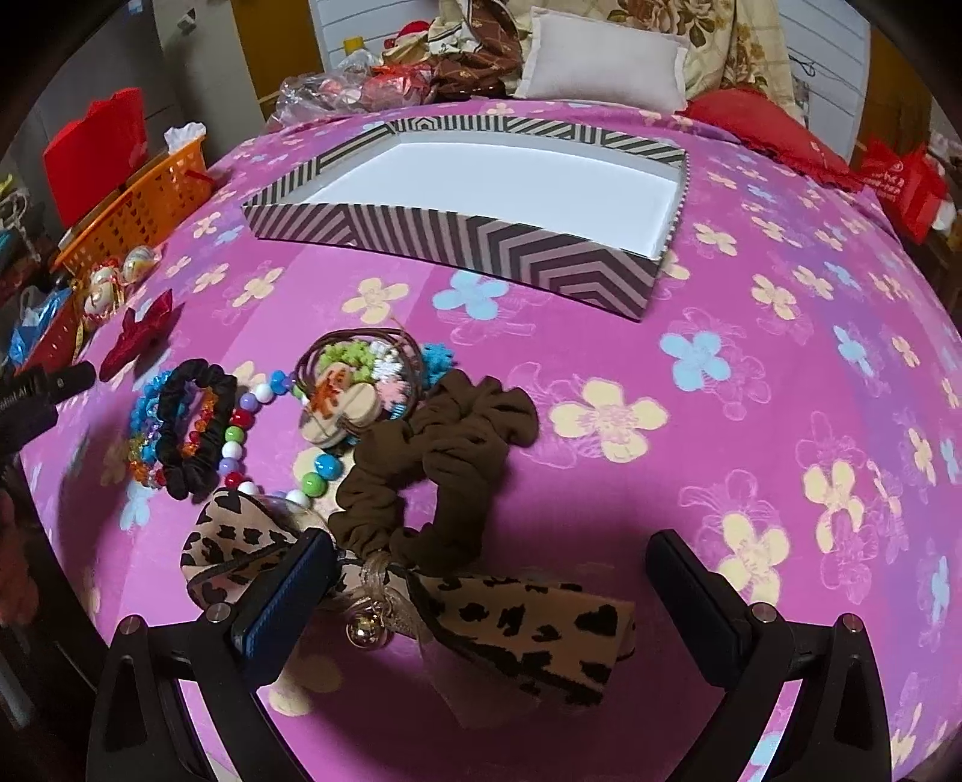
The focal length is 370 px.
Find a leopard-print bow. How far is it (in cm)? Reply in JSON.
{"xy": [475, 622], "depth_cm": 8.0}
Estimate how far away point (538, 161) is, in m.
0.27
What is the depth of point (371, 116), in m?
0.51
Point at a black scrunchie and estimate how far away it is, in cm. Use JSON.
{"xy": [195, 476], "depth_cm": 12.6}
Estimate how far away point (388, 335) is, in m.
0.15
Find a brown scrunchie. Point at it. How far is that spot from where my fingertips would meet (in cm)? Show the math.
Where the fingertips would meet: pixel (487, 529), depth ≈ 12.9 cm
Brown scrunchie: pixel (456, 441), depth ≈ 11.5 cm
Ahead = object depth − fingertip depth = 11.5 − 12.9 = -1.4 cm
Right of the fingertips ≈ -1.0 cm
Down from the fingertips ≈ -3.2 cm
Distance = √(ahead² + right² + down²) = √((-1.4)² + (-1.0)² + (-3.2)²) = 3.6 cm
